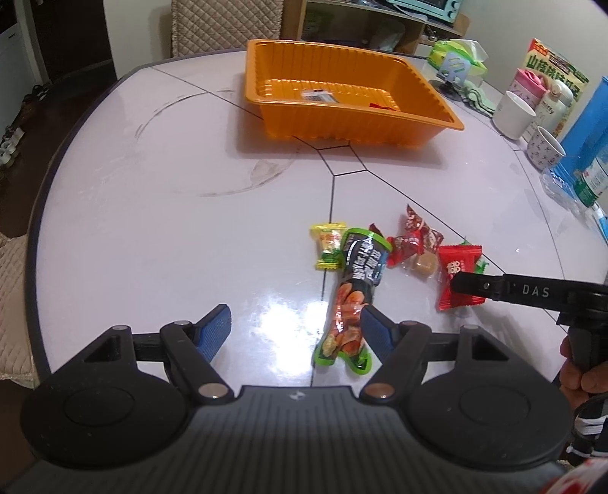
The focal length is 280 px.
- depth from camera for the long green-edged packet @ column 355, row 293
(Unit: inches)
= 8.0
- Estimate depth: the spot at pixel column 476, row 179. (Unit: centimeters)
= 35.4
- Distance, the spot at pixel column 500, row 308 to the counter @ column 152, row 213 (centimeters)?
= 37.8
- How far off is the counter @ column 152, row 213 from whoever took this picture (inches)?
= 9.9
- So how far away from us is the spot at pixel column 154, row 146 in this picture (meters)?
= 0.299
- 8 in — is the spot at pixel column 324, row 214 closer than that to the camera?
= No
